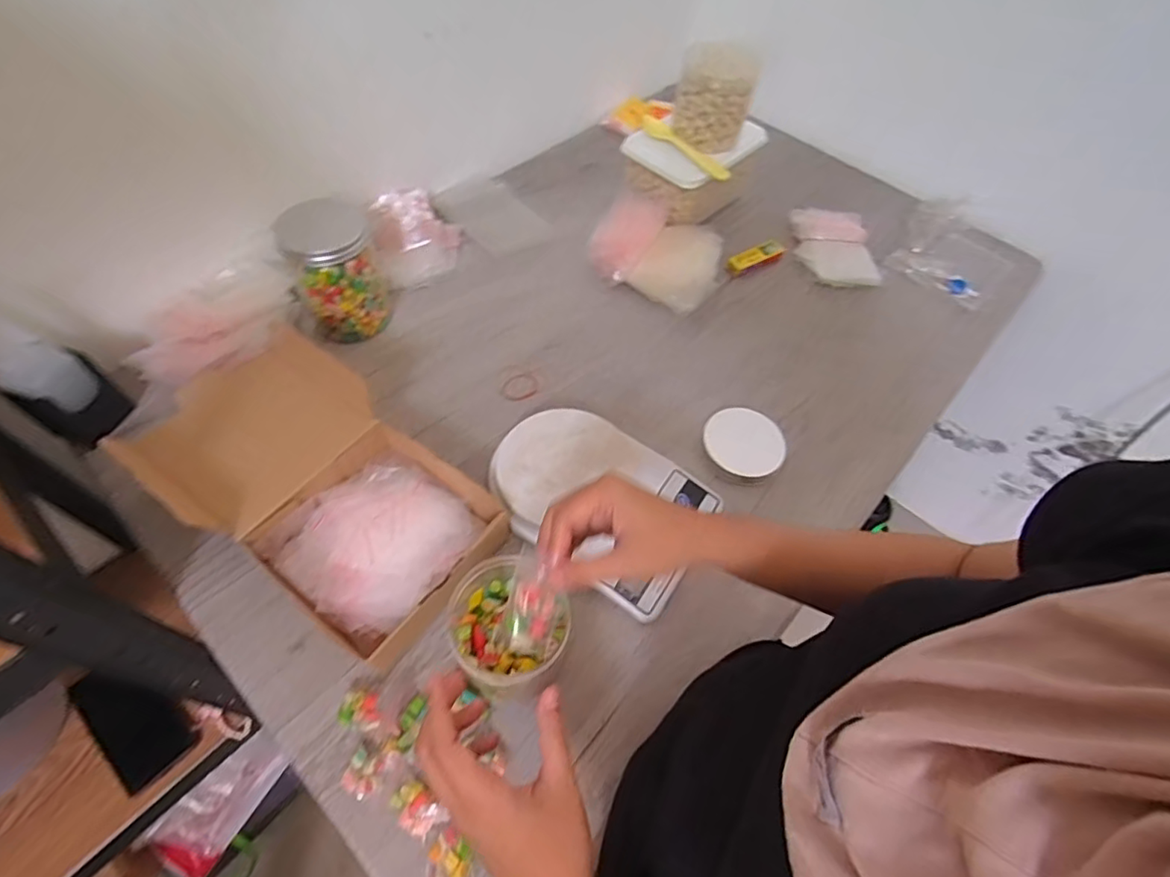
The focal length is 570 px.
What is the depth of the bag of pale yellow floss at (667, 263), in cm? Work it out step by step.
Edge pixels: (712, 230), (651, 301)
Real size ≈ 12.3 cm
Size in pixels = sqrt((712 - 651)^2 + (301 - 230)^2) = 94 px
Depth = focal length * real size / size in pixels = 570 * 12.3 / 94 = 74.6 cm
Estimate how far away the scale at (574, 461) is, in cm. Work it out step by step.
Edge pixels: (498, 444), (683, 574)
Real size ≈ 22.2 cm
Size in pixels = sqrt((683 - 498)^2 + (574 - 444)^2) = 226 px
Depth = focal length * real size / size in pixels = 570 * 22.2 / 226 = 56.0 cm
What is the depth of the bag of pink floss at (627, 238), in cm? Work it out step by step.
Edge pixels: (657, 201), (599, 272)
Real size ≈ 12.2 cm
Size in pixels = sqrt((657 - 599)^2 + (272 - 201)^2) = 92 px
Depth = focal length * real size / size in pixels = 570 * 12.2 / 92 = 75.6 cm
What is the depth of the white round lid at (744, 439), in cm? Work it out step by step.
Edge pixels: (702, 443), (786, 443)
Real size ≈ 9.1 cm
Size in pixels = 786 - 702 = 84 px
Depth = focal length * real size / size in pixels = 570 * 9.1 / 84 = 61.8 cm
